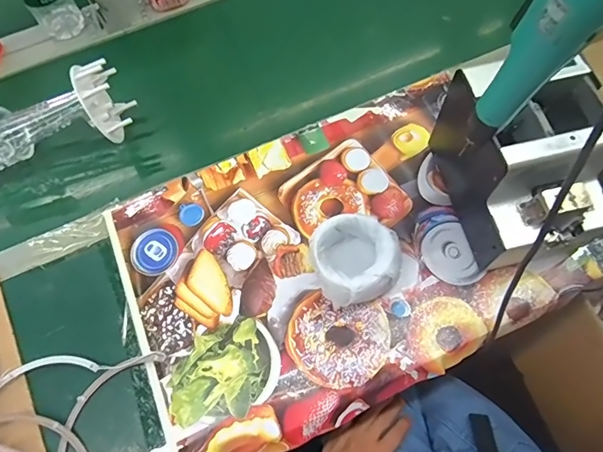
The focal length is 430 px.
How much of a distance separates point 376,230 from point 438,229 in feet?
0.339

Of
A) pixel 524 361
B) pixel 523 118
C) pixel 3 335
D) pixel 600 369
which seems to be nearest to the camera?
pixel 523 118

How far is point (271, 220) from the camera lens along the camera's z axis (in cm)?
54.4

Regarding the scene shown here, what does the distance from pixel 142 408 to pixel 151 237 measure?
0.650 feet

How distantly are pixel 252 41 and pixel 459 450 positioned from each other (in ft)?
2.307

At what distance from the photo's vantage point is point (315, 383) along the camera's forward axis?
46.4 centimetres

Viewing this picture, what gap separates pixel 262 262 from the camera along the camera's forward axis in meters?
0.522

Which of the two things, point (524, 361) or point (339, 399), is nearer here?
point (339, 399)

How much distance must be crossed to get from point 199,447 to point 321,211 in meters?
0.295

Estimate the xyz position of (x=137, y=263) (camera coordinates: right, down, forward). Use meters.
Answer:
(-0.201, 0.046, 0.532)

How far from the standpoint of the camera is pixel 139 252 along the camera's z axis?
537 millimetres

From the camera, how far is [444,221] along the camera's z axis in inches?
20.84

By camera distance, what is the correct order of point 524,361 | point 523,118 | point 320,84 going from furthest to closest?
point 320,84 > point 524,361 > point 523,118

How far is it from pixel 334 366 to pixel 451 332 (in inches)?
5.28

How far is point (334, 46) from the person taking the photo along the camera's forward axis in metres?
0.789

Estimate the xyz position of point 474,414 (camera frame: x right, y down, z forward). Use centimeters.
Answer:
(22.6, 24.6, 56.2)

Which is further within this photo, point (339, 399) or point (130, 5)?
point (130, 5)

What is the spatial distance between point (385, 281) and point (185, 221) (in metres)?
0.261

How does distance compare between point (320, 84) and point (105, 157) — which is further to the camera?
point (320, 84)

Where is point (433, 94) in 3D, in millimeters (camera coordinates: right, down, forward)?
(185, -184, 604)

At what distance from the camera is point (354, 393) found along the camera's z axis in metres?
0.461

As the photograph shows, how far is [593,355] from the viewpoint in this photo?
620 millimetres

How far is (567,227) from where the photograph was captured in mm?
440
